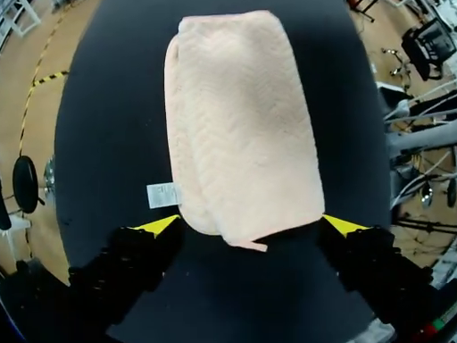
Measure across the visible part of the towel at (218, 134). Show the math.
Physical size ≈ 20.4 cm
Endpoints: (168, 143), (310, 120)
Size in the image = √((310 - 168)² + (143 - 120)²) = 144 px
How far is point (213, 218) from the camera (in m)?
0.223
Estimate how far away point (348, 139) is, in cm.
31.4
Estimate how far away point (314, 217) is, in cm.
23.2
